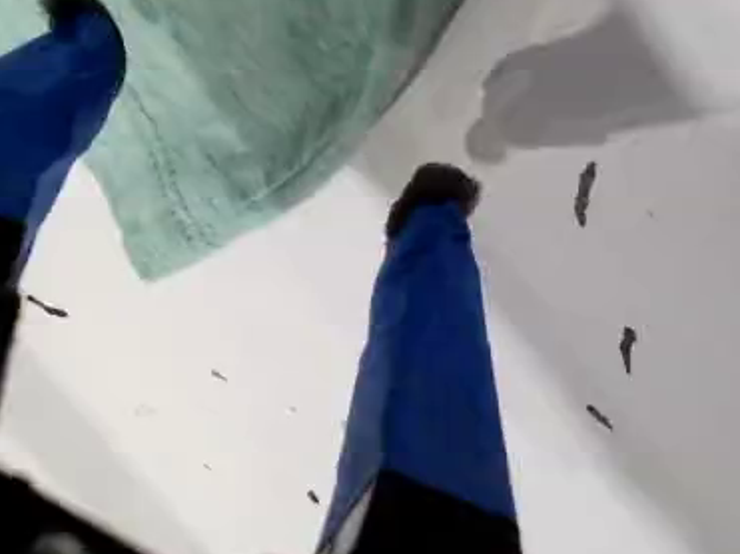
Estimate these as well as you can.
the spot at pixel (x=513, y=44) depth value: 14.6 cm
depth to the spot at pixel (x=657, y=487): 18.6 cm
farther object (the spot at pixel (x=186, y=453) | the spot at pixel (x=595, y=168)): the spot at pixel (x=186, y=453)
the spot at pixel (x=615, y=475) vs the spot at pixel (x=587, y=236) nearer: the spot at pixel (x=587, y=236)
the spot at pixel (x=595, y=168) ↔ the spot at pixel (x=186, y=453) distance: 13.2 cm
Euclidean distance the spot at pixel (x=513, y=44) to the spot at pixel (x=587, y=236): 3.4 cm
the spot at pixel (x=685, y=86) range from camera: 13.9 cm
